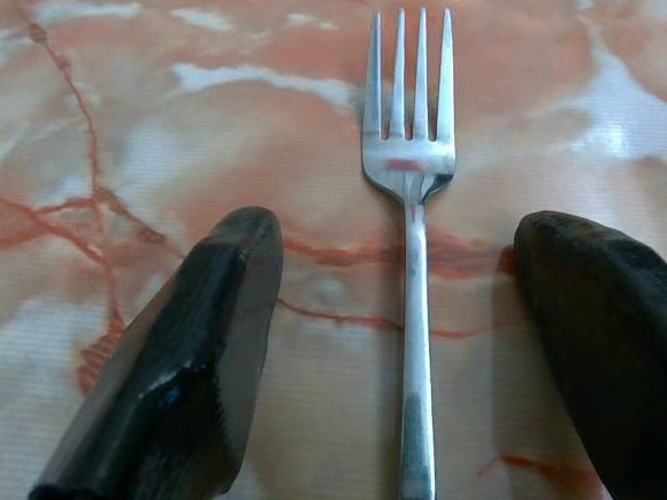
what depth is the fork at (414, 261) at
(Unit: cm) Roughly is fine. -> Its depth is about 10 centimeters.
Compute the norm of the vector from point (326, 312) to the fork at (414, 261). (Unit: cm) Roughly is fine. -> Roughly 2 centimeters.
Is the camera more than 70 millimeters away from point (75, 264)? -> Yes
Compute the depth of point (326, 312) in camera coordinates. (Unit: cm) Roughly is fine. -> The depth is 10 centimeters.
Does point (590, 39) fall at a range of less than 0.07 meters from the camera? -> No
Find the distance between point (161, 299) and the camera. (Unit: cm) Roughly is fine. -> It's 6 centimeters away.
